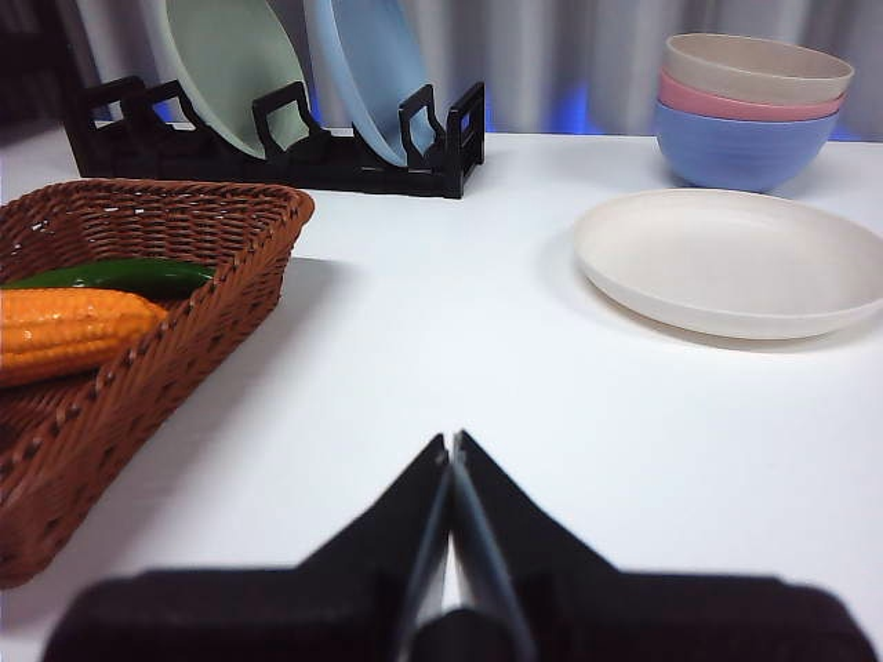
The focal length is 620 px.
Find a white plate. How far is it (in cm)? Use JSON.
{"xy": [722, 262], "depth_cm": 43.0}
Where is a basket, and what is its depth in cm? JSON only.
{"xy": [72, 430], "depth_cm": 20.7}
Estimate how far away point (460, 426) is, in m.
0.300
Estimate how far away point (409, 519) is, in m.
0.091
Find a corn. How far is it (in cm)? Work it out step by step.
Pixel: (57, 331)
Edge pixels: (81, 289), (84, 370)
Span in pixels = √((84 − 81)² + (370 − 289)²) = 81 px
Actual span ≈ 4.0 cm
Distance from the camera = focal length × actual span / span in pixels = 620 × 4.0 / 81 = 30.6 cm
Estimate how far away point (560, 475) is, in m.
0.273
